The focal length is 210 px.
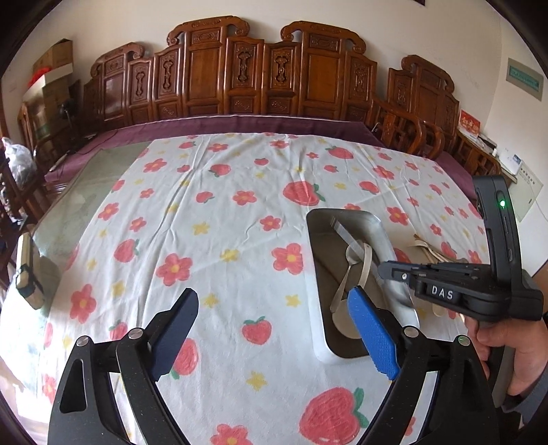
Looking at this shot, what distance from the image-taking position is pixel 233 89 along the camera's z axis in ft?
3.318

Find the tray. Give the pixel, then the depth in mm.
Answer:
[324, 245], 324 mm

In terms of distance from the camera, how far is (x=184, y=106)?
104.8 cm

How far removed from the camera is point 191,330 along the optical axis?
0.224m

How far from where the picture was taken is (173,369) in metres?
0.188

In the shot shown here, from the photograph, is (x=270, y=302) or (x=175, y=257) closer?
(x=270, y=302)

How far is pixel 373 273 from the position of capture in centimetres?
29.4

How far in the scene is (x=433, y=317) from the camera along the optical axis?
0.240m

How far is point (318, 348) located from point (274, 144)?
517 mm

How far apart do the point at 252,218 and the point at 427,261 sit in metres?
0.337

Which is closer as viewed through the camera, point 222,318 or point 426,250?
point 222,318

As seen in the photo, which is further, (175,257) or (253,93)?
(253,93)

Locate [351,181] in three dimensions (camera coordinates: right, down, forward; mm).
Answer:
(183, -121, 459)

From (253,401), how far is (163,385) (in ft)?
0.348

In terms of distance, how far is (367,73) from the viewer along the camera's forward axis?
92.6cm

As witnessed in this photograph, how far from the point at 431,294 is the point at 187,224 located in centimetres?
34.8

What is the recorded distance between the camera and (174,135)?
2.863ft

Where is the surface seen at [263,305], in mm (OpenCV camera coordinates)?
(-13, 92, 257)
